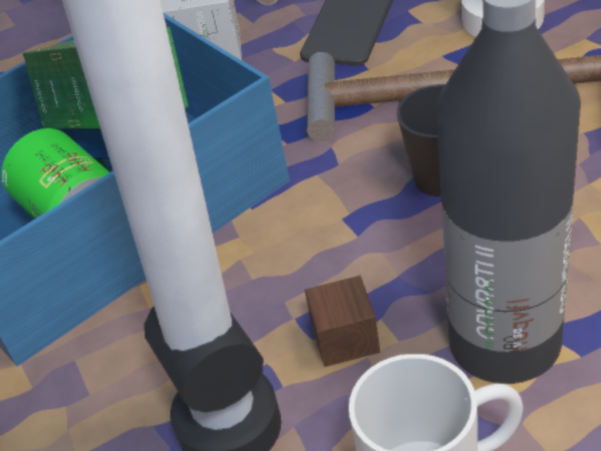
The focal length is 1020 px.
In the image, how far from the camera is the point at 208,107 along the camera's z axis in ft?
3.302

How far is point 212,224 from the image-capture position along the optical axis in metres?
0.920

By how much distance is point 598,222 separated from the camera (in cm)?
86.8

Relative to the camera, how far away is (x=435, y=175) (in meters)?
0.897

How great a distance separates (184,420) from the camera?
738 mm

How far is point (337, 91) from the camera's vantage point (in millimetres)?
1013

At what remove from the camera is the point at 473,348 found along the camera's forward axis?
74.9 cm

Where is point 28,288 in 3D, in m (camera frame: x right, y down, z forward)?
(-0.217, 0.050, 0.813)

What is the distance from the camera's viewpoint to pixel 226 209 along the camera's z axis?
3.029ft

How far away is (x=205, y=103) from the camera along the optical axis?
3.301 ft
